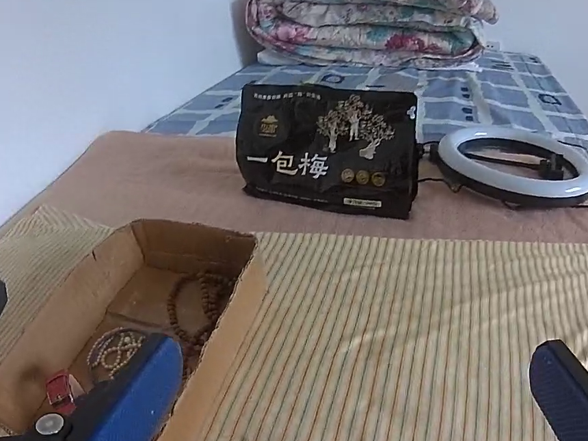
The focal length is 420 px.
[request] Would you mind estimating how wide the black snack bag is in inches?
[reply] about 6.0 inches
[request] Need to know the nearer one: the brown blanket seen at (x=130, y=176) or the box seen at (x=122, y=284).
[reply] the box
[request] What's the z-distance of the black snack bag from the camera in inches?
[reply] about 20.6 inches
